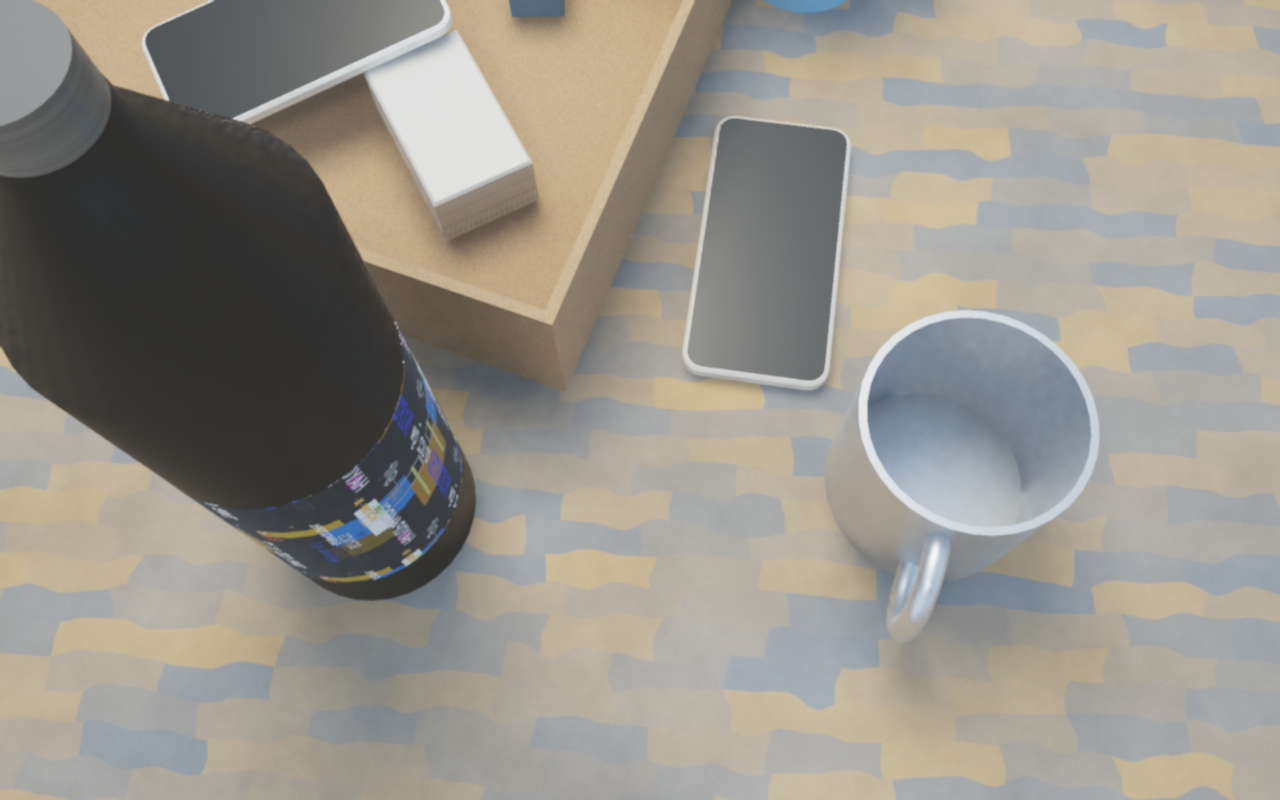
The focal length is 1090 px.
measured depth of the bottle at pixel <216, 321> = 25 centimeters
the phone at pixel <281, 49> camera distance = 53 centimeters
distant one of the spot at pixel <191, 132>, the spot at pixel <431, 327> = the spot at pixel <431, 327>
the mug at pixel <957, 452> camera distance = 50 centimeters
